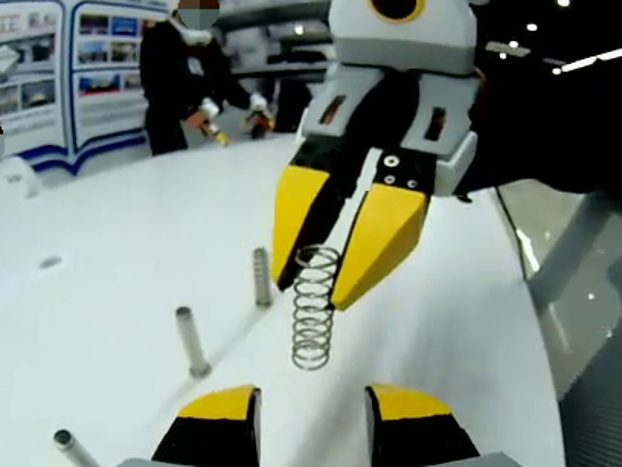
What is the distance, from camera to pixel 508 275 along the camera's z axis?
0.35 metres

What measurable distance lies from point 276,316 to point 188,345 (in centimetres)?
9.9

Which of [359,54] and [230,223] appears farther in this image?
[230,223]

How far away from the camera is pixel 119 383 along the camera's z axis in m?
0.19

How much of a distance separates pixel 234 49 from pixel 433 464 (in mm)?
3063

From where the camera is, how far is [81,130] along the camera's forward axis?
174.8 centimetres

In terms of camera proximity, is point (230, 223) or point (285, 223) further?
point (230, 223)

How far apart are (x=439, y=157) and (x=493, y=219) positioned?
0.50 meters

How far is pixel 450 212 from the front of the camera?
55.6cm

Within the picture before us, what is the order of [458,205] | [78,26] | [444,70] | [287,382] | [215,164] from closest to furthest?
1. [444,70]
2. [287,382]
3. [458,205]
4. [215,164]
5. [78,26]

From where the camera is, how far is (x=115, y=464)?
0.429ft

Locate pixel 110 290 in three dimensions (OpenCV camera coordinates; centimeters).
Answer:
(-22.2, 6.3, 30.6)

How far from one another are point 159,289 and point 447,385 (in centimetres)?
29.0

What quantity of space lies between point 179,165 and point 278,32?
10.600 ft

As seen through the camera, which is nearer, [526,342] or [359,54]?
[359,54]

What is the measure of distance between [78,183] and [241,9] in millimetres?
2250

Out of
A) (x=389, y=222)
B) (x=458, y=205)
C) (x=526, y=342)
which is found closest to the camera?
(x=389, y=222)

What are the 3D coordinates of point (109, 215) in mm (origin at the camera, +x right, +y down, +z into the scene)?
(-384, -34, 530)

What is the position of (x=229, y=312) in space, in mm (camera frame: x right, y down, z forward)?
(-76, 73, 288)

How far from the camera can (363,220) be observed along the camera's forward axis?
10.9cm

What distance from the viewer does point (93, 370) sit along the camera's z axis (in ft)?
0.65

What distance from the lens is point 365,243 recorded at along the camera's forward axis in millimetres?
106

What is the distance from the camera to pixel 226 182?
73.7 cm
